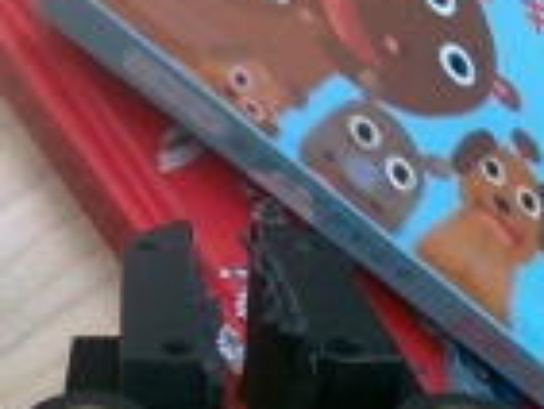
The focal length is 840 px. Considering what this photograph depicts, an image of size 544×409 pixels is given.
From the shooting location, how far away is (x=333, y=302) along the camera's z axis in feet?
0.287

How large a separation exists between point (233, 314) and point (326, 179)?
2.7 centimetres

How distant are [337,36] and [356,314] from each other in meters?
0.076

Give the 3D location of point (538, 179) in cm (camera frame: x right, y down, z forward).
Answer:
(5.0, -0.4, 17.3)

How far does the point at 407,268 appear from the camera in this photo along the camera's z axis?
0.488ft

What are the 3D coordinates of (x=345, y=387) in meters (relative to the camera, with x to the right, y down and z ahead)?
(0.006, 0.017, 0.077)

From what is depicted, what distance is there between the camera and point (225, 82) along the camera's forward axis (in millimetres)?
138

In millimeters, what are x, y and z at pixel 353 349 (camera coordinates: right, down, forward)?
(7, 14, 80)

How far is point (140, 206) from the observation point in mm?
142

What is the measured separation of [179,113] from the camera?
0.463 feet

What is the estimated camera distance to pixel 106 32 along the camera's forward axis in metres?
0.133

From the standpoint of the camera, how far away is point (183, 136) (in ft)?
0.498

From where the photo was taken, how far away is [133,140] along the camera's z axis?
5.74 inches

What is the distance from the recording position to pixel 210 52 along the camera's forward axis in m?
0.138

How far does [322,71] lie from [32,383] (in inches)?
2.86
